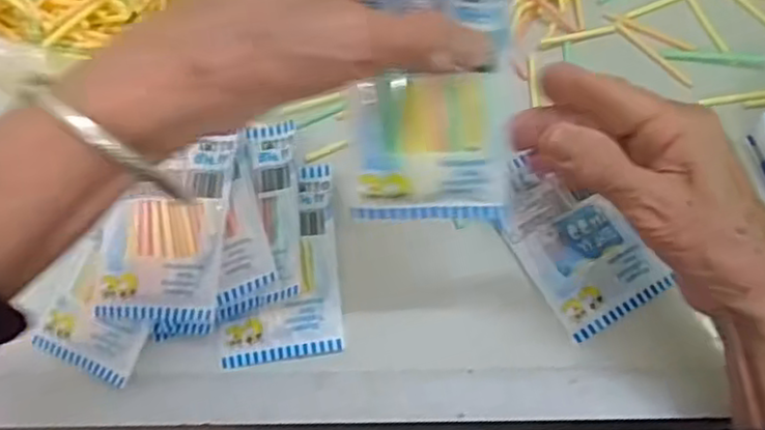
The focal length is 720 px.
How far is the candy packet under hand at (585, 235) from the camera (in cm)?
38.3
